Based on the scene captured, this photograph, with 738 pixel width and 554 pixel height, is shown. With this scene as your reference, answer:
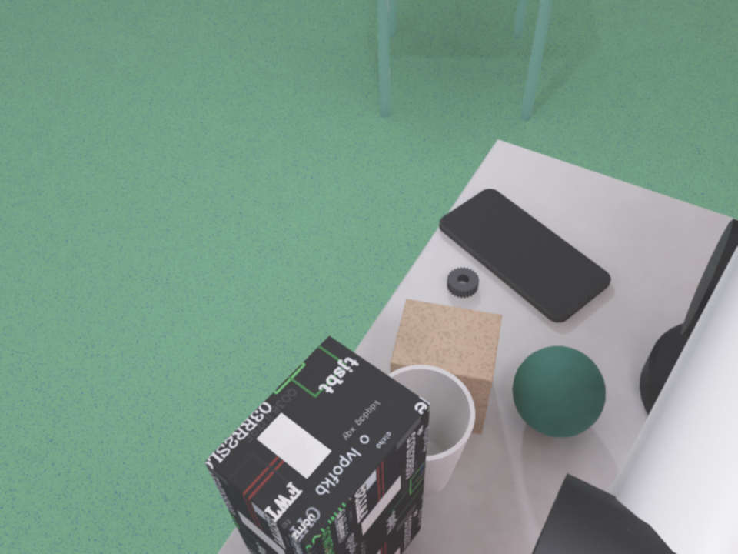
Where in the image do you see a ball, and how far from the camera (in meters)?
(559, 392), 0.499 meters

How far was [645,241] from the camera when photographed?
0.662 meters

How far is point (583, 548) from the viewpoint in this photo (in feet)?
0.778

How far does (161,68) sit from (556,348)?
189.2 cm

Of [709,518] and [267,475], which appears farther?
[267,475]

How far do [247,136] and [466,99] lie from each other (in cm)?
60.8

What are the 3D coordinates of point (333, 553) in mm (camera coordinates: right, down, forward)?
(-18, 136, 354)

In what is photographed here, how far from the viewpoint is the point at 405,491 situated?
16.20 inches

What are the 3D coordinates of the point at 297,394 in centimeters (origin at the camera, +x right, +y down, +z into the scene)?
(-3.6, 6.0, 36.6)

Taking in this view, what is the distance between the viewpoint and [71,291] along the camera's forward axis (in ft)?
5.312

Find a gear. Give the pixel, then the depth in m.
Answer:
(460, 287), 0.623 m

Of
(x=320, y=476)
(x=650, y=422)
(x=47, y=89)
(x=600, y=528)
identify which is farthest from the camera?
(x=47, y=89)

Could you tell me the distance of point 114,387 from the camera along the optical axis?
4.796 feet

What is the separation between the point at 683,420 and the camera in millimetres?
269

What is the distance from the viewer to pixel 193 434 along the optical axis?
4.567ft

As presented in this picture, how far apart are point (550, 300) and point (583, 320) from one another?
0.033 m

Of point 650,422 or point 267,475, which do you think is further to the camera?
point 267,475

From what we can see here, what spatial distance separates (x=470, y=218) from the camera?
675 mm

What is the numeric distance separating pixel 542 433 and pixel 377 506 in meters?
0.192
